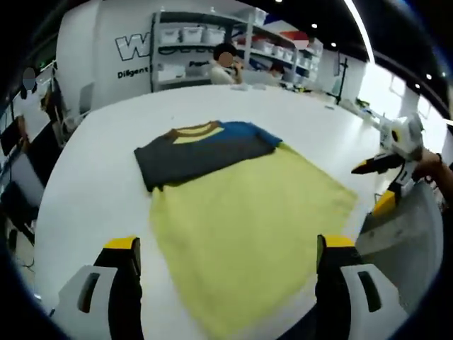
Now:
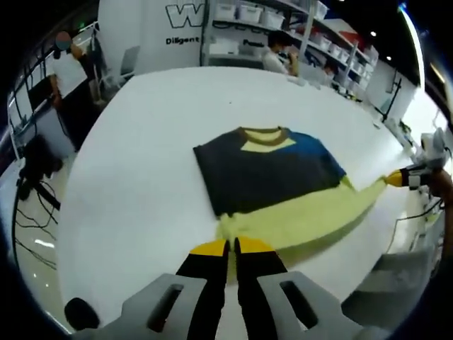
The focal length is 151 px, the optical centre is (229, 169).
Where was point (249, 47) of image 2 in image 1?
[196, 68]
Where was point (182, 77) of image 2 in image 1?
[130, 103]
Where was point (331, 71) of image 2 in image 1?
[277, 72]
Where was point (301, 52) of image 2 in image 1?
[246, 61]
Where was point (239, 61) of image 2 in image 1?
[187, 82]
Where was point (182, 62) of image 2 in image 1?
[134, 94]
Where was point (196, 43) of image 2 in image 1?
[146, 73]
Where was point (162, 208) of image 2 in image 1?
[106, 201]
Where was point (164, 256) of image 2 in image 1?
hidden
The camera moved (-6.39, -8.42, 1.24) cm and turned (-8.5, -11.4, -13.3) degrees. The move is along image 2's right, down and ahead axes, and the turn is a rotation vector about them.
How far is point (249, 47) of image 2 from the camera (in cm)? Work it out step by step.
Same point in image 1: (196, 68)
Lens distortion: too large to triangulate
Depth by eye ≈ 198.0 cm
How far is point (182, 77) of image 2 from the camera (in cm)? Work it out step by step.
Same point in image 1: (130, 103)
Lens distortion: too large to triangulate
Depth by eye ≈ 62.8 cm
